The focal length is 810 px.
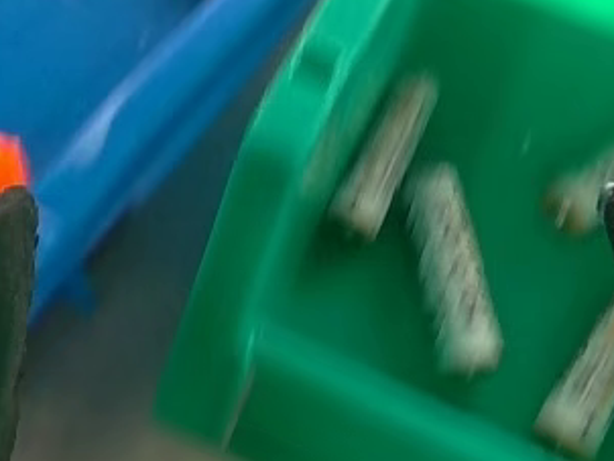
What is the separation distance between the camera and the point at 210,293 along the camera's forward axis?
0.459ft

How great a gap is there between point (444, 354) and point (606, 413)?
0.037m

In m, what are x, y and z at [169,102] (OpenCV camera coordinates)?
(-0.026, -0.025, 0.152)

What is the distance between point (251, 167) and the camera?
0.136 meters

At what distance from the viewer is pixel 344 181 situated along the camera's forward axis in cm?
20.6

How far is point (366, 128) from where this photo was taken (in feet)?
0.700

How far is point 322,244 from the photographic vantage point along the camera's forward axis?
20.5 centimetres

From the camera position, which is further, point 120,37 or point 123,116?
point 120,37

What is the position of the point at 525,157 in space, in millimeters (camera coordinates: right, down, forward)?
(59, -20, 224)

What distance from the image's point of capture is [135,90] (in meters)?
0.149

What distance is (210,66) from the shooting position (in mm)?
158

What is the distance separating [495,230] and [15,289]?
15.1 cm

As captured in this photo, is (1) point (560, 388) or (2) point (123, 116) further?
(1) point (560, 388)

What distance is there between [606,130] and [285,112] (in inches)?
5.04

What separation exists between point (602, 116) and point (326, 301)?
99mm

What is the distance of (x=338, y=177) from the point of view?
0.666 feet

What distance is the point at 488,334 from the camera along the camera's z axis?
19.4 centimetres

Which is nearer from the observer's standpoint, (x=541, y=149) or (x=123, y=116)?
(x=123, y=116)

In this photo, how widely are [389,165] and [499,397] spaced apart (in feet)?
0.198

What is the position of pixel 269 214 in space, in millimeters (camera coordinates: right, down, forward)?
(-6, -3, 138)

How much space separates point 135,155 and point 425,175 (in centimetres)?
9.3
